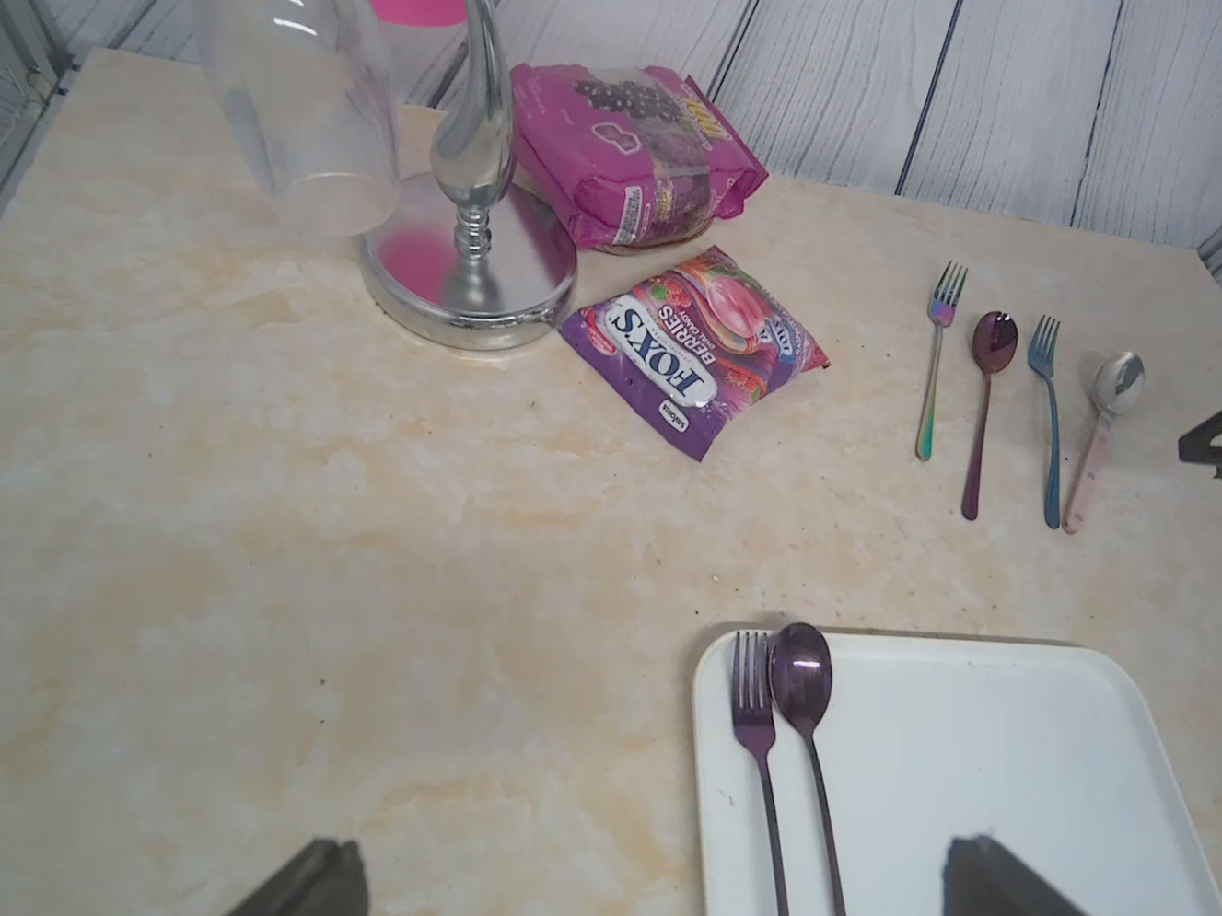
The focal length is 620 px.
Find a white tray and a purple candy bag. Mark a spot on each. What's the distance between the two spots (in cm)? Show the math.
White tray: at (971, 738), depth ≈ 35.7 cm
Purple candy bag: at (640, 163), depth ≈ 41.4 cm
Gap in the image plane ≈ 38.9 cm
Depth gap = 41.4 - 35.7 = 5.7 cm
Straight-line distance = √(gap in the image plane² + depth gap²) = √(38.9² + 5.7²) = 39.3 cm
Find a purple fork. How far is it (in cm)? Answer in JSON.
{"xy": [750, 692], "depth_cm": 32.9}
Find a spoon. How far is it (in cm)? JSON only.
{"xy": [995, 331], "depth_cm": 51.1}
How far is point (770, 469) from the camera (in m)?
0.413
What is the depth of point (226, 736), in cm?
27.3
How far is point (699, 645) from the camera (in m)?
0.346
